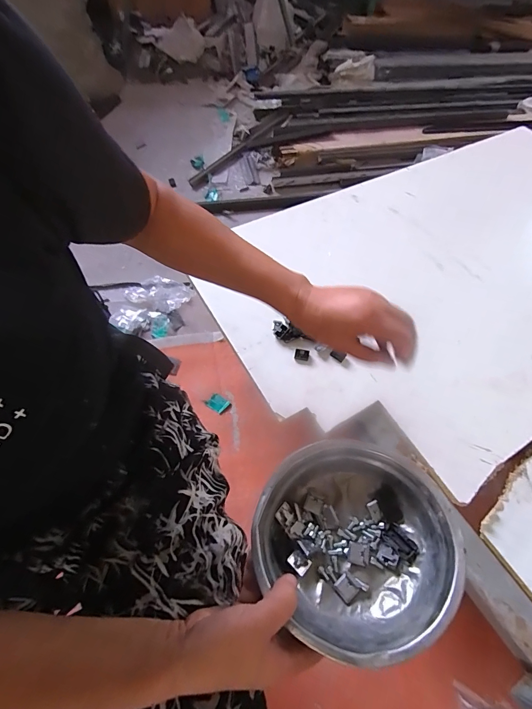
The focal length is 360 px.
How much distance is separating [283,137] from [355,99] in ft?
1.546

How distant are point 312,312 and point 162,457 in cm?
23.6

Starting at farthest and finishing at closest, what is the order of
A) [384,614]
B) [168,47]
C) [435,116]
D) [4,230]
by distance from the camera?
[168,47] > [435,116] > [384,614] > [4,230]

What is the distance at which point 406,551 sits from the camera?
1.117ft

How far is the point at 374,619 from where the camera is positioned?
1.025 feet

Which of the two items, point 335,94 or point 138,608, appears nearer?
point 138,608

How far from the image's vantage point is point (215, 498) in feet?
1.356

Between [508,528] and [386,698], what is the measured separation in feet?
1.311

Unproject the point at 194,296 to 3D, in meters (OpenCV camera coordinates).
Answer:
(-0.208, -0.170, 1.080)

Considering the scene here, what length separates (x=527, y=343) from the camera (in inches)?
27.63

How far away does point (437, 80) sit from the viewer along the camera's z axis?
174.8 cm

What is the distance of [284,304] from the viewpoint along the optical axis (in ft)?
1.286

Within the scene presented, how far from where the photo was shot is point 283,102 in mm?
1599

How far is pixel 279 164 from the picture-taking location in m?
1.426

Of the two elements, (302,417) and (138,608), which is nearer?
(138,608)

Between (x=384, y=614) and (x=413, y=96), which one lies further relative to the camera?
(x=413, y=96)

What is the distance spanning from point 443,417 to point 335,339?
366 mm

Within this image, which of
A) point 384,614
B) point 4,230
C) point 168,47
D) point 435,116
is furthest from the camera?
point 168,47

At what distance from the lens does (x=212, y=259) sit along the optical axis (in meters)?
0.404

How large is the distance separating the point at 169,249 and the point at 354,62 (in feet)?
6.210

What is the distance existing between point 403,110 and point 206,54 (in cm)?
101.7

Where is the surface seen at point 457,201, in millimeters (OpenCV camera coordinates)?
(509, -405, 936)

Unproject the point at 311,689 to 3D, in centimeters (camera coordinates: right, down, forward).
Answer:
(8.3, 59.8, 62.4)
